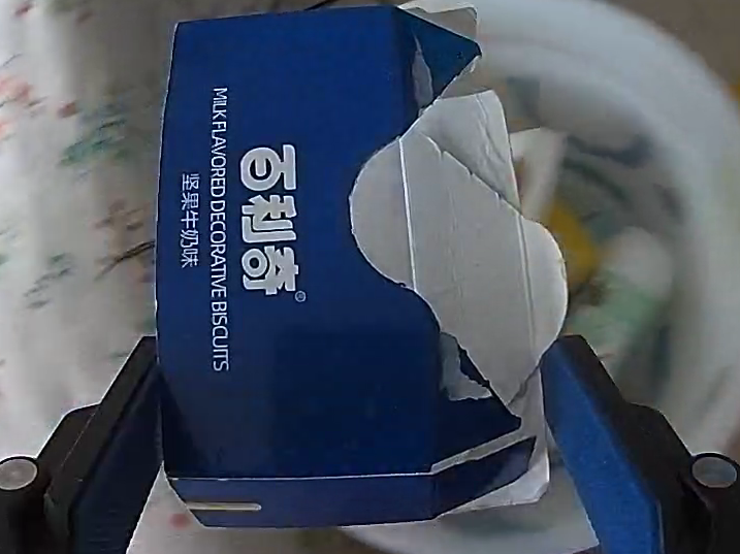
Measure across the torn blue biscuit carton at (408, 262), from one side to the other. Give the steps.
True span ≈ 7.2 cm
Edge pixels: (156, 277), (558, 254)
Apparent span = sqrt((558 - 156)^2 + (277 - 254)^2) = 403 px
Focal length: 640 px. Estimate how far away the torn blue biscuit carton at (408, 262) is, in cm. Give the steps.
Distance from the camera = focal length * true span / apparent span = 640 * 7.2 / 403 = 11.4 cm
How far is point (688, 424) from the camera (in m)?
0.17
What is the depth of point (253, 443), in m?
0.10
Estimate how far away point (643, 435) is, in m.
0.08
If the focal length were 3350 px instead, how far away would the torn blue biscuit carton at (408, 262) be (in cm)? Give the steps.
Distance from the camera = focal length * true span / apparent span = 3350 * 7.2 / 403 = 59.9 cm
